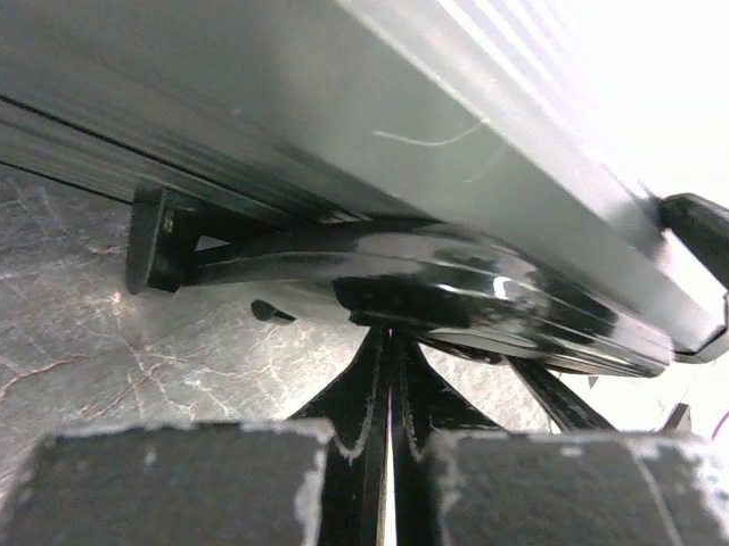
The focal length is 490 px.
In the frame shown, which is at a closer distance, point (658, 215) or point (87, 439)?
point (87, 439)

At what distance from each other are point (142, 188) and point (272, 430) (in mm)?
66

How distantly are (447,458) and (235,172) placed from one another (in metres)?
0.049

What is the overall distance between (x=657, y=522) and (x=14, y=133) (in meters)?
0.087

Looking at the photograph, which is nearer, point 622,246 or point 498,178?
point 498,178

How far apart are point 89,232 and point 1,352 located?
0.032 m

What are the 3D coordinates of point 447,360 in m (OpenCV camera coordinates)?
(0.038, 0.040, 0.222)

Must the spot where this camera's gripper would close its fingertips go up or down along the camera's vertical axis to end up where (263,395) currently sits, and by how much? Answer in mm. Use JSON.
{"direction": "down", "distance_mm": 20}

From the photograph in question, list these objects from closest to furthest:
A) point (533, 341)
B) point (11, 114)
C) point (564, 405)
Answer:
point (11, 114) → point (533, 341) → point (564, 405)

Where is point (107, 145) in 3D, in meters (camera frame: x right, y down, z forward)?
(-0.034, -0.017, 0.067)

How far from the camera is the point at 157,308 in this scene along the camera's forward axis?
13.5 centimetres

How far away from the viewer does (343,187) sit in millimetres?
65

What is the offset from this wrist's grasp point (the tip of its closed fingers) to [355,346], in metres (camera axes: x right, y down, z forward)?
(-0.011, 0.008, 0.035)

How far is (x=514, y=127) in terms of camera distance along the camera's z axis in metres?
0.070

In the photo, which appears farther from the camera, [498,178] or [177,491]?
[498,178]

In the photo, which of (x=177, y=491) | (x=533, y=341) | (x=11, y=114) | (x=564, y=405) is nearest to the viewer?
(x=177, y=491)

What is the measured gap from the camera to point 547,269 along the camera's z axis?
0.270ft

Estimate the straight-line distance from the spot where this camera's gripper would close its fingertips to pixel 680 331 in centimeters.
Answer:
9.8

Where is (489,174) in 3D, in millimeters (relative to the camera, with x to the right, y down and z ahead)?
(18, -14, 71)

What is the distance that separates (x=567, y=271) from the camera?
9.9cm

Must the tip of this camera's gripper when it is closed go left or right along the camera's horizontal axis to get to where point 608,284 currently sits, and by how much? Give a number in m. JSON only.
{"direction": "right", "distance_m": 0.048}

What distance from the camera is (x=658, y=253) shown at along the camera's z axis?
0.120m

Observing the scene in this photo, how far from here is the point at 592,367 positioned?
4.59 inches

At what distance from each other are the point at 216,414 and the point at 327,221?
9.2cm

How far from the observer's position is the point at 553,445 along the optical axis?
0.105 ft

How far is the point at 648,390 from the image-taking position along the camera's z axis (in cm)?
43.5

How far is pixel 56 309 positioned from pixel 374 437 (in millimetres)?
88
